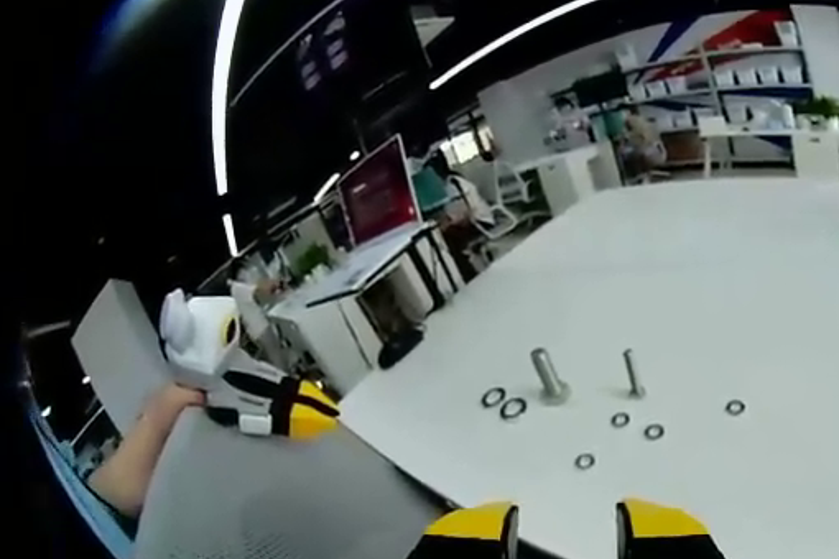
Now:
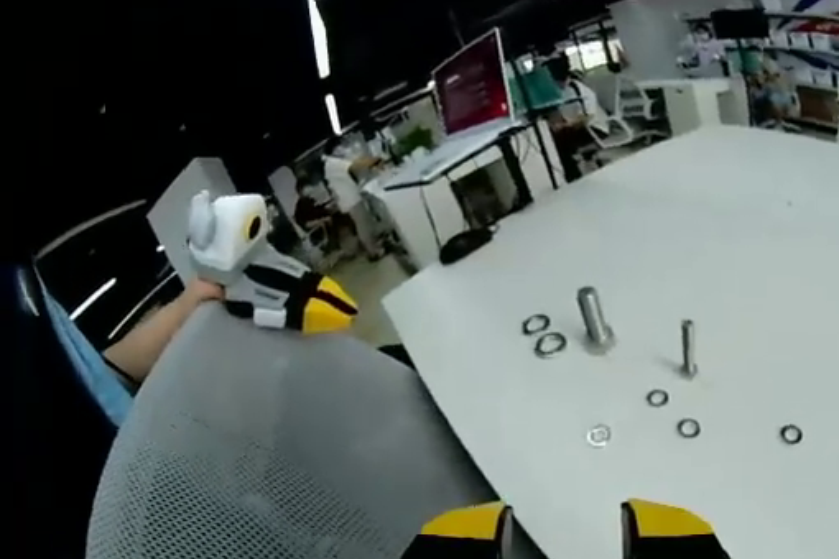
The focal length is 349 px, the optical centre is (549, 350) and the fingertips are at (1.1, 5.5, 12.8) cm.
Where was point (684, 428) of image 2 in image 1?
[651, 432]
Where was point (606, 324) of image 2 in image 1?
[558, 379]
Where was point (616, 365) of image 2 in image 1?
[575, 407]
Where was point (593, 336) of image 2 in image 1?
[550, 390]
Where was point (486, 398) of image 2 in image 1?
[470, 466]
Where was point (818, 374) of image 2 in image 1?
[741, 360]
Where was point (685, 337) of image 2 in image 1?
[628, 364]
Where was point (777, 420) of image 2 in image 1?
[721, 401]
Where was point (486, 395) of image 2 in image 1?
[469, 464]
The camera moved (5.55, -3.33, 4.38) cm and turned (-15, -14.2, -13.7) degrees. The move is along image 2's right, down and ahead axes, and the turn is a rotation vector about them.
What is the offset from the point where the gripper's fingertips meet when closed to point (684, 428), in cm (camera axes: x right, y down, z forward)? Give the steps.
Same point in image 1: (651, 432)
Lens distortion: too large to triangulate
Depth by eye ≈ 25.8 cm
Right of the camera ≈ 10.7 cm
Down from the camera ≈ 6.2 cm
From the fingertips = (right, down, depth) − fingertips = (10.7, 6.2, 25.8) − (1.1, 5.5, 12.8) = (9.6, 0.7, 13.0) cm
Is that point where the fingertips would close? no
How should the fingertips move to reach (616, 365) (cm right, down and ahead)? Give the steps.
Same point in image 1: (575, 407)
Lens distortion: small
With the camera's turn undone = (575, 407) rotated by (15, 14.2, 13.7) degrees = (660, 331)
Parallax in x = 660 − 616 = 44 px
Pixels from centre = 660 − 549 = 111 px
Depth = (focal length × move right − pixels from centre × move ahead) ÷ parallax = (349 × 5.55 − 111 × 4.38) ÷ 44 = (1936.95 − 486.18) ÷ 44 = 1450.77 ÷ 44 = 33.0 cm
Right of the camera = (x − centre x) × depth ÷ focal length = (616 − 549) × 33.0 ÷ 349 = 6.3 cm
Down from the camera = (y − centre y) × depth ÷ focal length = (365 − 350) × 33.0 ÷ 349 = 1.4 cm
From the fingertips = (right, down, depth) − fingertips = (6.3, 1.4, 33.0) − (1.1, 5.5, 12.8) = (5.2, -4.1, 20.2) cm
Is that point where the fingertips would close? no
